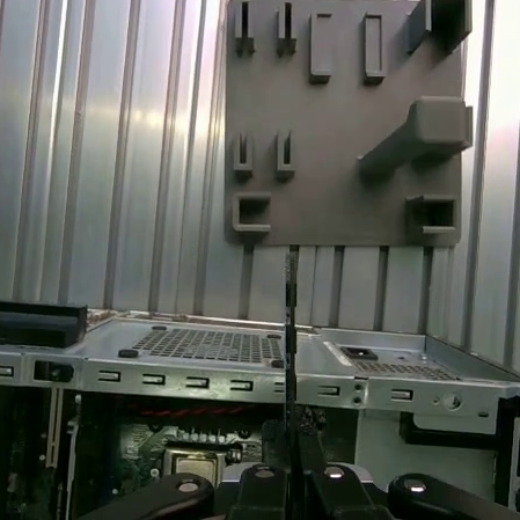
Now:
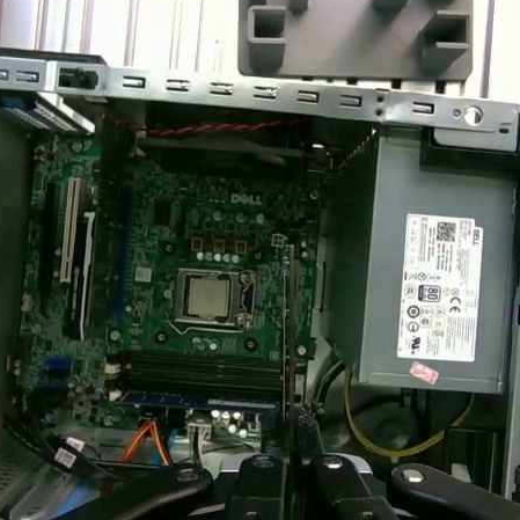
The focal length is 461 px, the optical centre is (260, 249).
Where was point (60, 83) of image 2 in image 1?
[36, 376]
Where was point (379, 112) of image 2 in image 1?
[357, 400]
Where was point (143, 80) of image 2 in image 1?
[118, 374]
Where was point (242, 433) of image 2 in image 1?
out of view
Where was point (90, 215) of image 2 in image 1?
[74, 427]
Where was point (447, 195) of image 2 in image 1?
[427, 465]
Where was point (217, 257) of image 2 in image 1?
[203, 437]
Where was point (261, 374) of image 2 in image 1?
out of view
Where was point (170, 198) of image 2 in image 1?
hidden
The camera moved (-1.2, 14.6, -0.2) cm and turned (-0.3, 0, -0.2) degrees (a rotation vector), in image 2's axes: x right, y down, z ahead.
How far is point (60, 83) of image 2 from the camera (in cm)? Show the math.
Match in image 1: (36, 376)
Lens distortion: small
Corrected for the turn = (36, 376) rotated by (0.3, 0, 0.2) degrees = (36, 373)
Shift in y = 373 - 83 = 290 px
Pixels from centre = 373 - 249 = 124 px
Depth = (focal length × move down - pixels from centre × move ahead) / shift = (461 × 14.6 - 124 × (-0.2)) / 290 = (6730.6 - (-24.8)) / 290 = 6755.4 / 290 = 23.3 cm
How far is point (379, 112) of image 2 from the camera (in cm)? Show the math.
Match in image 1: (357, 400)
Lens distortion: small
Corrected for the turn = (357, 400) rotated by (0.3, 0, 0.2) degrees = (356, 398)
Shift in y = 398 - 112 = 286 px
Pixels from centre = 398 - 249 = 149 px
Depth = (focal length × move down - pixels from centre × move ahead) / shift = (461 × 14.6 - 149 × (-0.2)) / 286 = (6730.6 - (-29.8)) / 286 = 6760.4 / 286 = 23.6 cm
